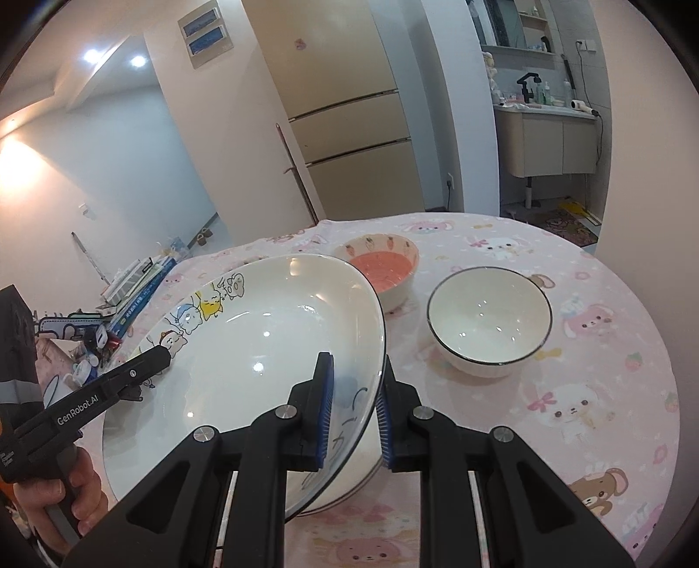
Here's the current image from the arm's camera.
> Estimate depth: point [273, 160]. Use cm. Write numbers in words.
One hundred sixty centimetres
> I need to know which is nearer the camera, point [179, 269] or point [475, 245].
Point [475, 245]
> Tell me the distance from the viewpoint to point [505, 352]. Use cm. Write numbers in words.
Twenty-three centimetres
> Please tell me the depth of point [402, 340] as seen from the camera. Use cm. Write numbers in words.
Twenty-nine centimetres
> Please report the distance between the lens and point [424, 143]. Use cm. Write numbers in words.
One hundred fifty-five centimetres
> Report the depth value at point [399, 81]. Use cm. Write numbers in words.
One hundred twenty-eight centimetres
> For the log: distance between point [399, 81] and point [424, 143]? Use cm. Write numbers in words.
Forty-six centimetres
